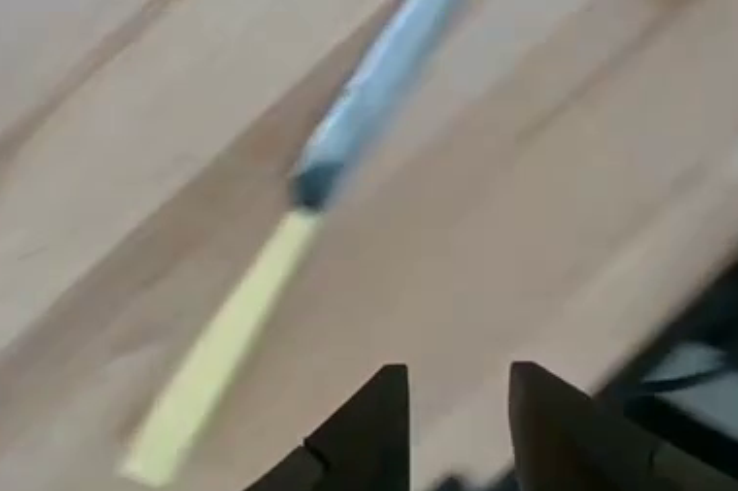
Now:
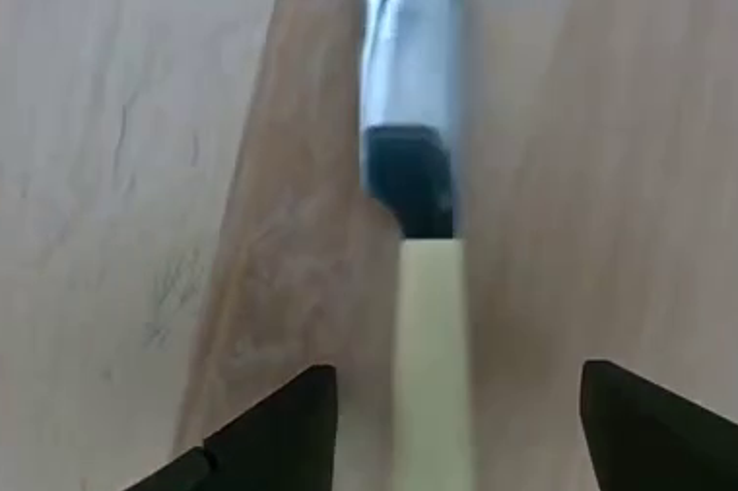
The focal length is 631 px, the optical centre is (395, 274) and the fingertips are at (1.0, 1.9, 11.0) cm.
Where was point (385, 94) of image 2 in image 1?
[329, 139]
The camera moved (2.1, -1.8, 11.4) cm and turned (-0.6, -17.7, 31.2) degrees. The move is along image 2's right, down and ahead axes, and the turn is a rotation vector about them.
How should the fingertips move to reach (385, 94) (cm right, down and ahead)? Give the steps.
Same point in image 1: (329, 139)
Lens distortion: small
Without the rotation = (329, 139) rotated by (0.6, 17.7, -31.2) degrees = (453, 134)
Parallax in x = 453 − 385 = 68 px
Pixels from centre = 453 − 395 = 58 px
Depth = (focal length × move right − pixels from centre × move ahead) / parallax = (631 × 2.1 − 58 × 11.4) / 68 = (1325.1 − 661.2) / 68 = 663.9 / 68 = 9.8 cm
Right of the camera = (x − centre x) × depth / focal length = (385 − 395) × 9.8 / 631 = -0.2 cm
Down from the camera = (y − centre y) × depth / focal length = (94 − 274) × 9.8 / 631 = -2.8 cm
Offset = (right, down, depth) − fingertips = (-0.2, -2.8, 9.8) − (1.0, 1.9, 11.0) = (-1.2, -4.7, -1.2) cm
Would the fingertips close on that exact spot? no
